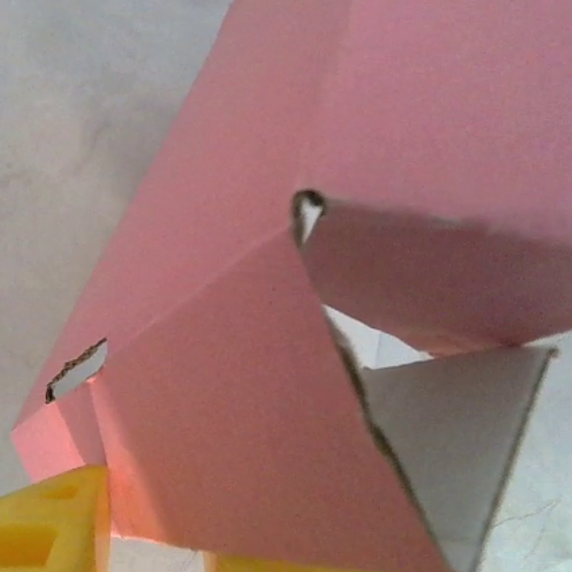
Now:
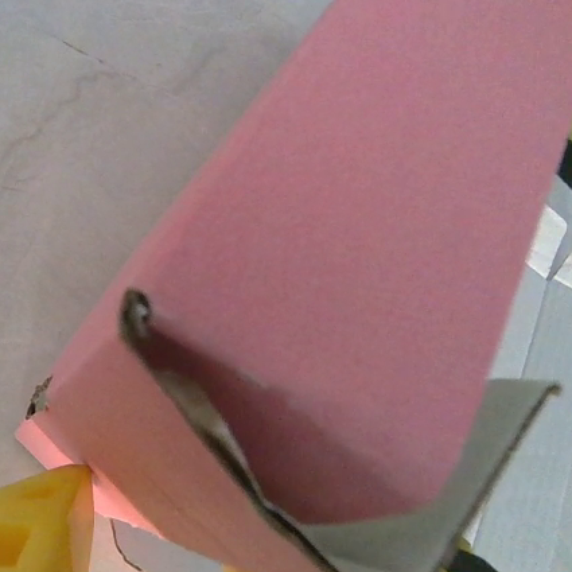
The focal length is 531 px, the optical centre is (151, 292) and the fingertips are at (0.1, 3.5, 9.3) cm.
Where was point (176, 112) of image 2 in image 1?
[81, 190]
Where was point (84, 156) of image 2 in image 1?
[12, 250]
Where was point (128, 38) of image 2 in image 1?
[27, 138]
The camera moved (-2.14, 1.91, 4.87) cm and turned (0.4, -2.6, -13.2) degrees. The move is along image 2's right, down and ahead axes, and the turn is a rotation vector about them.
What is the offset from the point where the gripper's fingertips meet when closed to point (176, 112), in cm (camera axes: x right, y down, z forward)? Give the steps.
In image 1: (81, 190)
Lens distortion: small
Corrected for the turn = (81, 190) rotated by (-0.4, 2.6, 13.2) degrees = (130, 184)
Parallax in y = 184 − 112 = 72 px
Pixels from centre = 184 − 292 = -108 px
Depth = (focal length × move down − pixels from centre × move ahead) / parallax = (531 × 1.91 − (-108) × 4.87) / 72 = (1014.21 − (-525.96)) / 72 = 1540.17 / 72 = 21.4 cm
Right of the camera = (x − centre x) × depth / focal length = (176 − 151) × 21.4 / 531 = 1.0 cm
Down from the camera = (y − centre y) × depth / focal length = (112 − 292) × 21.4 / 531 = -7.3 cm
From the fingertips = (right, down, depth) − fingertips = (1.0, -7.3, 21.4) − (0.1, 3.5, 9.3) = (0.9, -10.8, 12.1) cm
Between the fingers? no
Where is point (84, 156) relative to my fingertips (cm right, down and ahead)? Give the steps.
In image 1: (12, 250)
Lens distortion: small
Corrected for the turn = (12, 250) rotated by (-0.4, 2.6, 13.2) degrees = (50, 227)
Parallax in y = 227 − 156 = 71 px
Pixels from centre = 227 − 292 = -65 px
Depth = (focal length × move down − pixels from centre × move ahead) / parallax = (531 × 1.91 − (-65) × 4.87) / 71 = (1014.21 − (-316.55)) / 71 = 1330.76 / 71 = 18.7 cm
Right of the camera = (x − centre x) × depth / focal length = (84 − 151) × 18.7 / 531 = -2.4 cm
Down from the camera = (y − centre y) × depth / focal length = (156 − 292) × 18.7 / 531 = -4.8 cm
From the fingertips = (right, down, depth) − fingertips = (-2.4, -4.8, 18.7) − (0.1, 3.5, 9.3) = (-2.5, -8.3, 9.4) cm
Between the fingers? no
